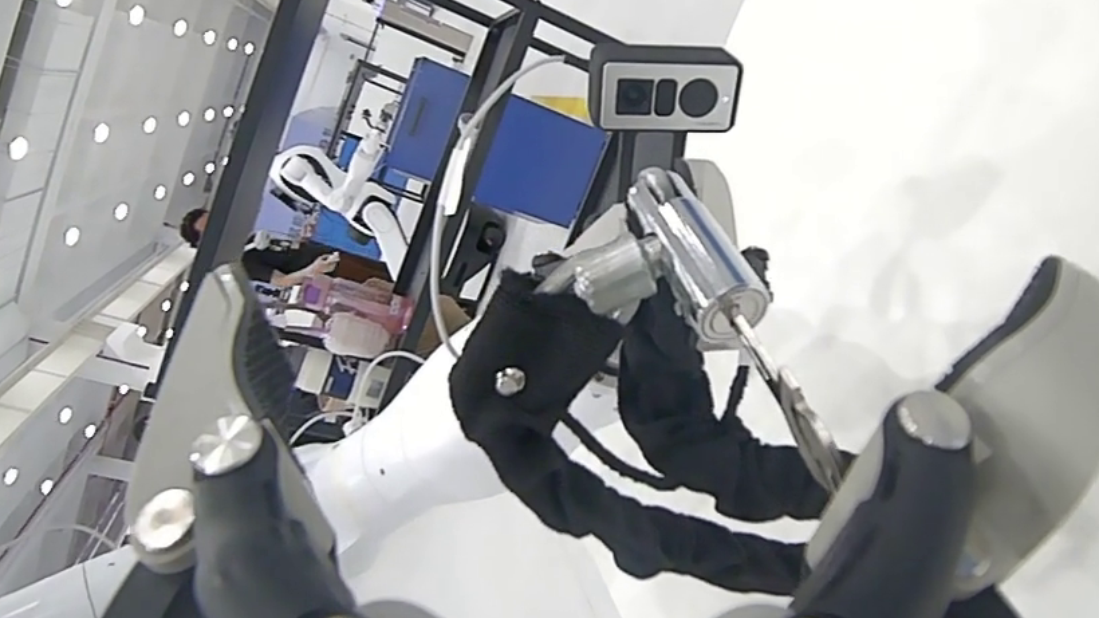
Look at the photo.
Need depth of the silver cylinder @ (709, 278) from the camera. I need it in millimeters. 148 millimeters.
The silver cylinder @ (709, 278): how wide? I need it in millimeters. 18 millimeters.
